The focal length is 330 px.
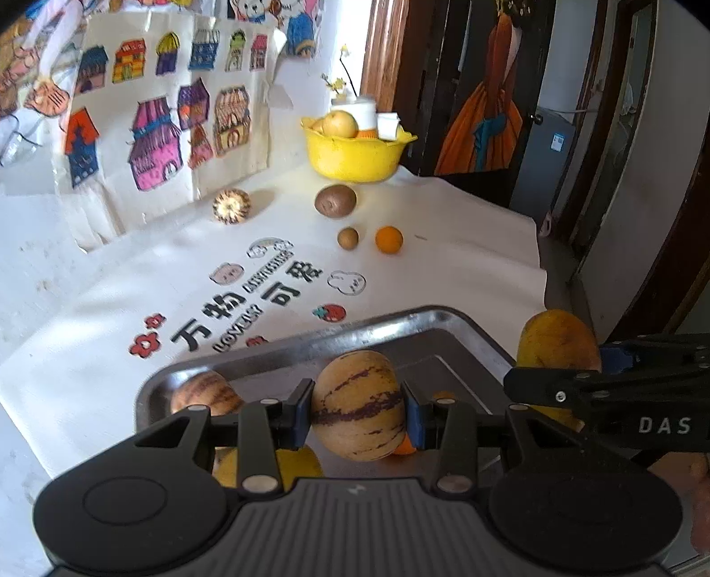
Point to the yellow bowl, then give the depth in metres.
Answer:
[355, 160], 0.537 metres

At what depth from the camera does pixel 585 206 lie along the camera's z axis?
1955 mm

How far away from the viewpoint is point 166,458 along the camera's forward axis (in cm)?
6.1

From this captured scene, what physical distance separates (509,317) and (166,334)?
357 mm

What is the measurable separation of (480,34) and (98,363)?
1166 millimetres

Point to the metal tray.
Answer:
(443, 316)

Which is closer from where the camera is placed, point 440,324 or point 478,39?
point 440,324

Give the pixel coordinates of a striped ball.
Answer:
[231,205]

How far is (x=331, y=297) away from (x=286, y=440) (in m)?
0.244

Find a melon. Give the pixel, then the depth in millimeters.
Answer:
(357, 402), 117 millimeters

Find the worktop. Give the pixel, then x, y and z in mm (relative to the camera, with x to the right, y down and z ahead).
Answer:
[465, 229], at (178, -96, 510)

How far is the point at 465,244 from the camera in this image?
467mm

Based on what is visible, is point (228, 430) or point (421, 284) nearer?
point (228, 430)

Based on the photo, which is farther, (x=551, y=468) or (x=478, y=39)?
(x=478, y=39)

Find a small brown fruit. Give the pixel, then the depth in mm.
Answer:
(347,237), 406 mm

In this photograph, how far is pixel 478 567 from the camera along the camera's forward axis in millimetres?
35

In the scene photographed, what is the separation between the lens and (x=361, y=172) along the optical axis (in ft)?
1.838

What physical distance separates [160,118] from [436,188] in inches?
20.26

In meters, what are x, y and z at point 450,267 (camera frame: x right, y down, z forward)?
(0.122, -0.027, 0.413)

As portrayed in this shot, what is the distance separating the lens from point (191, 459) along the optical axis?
0.063 meters

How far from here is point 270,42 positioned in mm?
408

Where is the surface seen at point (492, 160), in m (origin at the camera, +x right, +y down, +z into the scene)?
(0.548, -0.519, 1.186)

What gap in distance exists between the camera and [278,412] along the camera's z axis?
102 mm
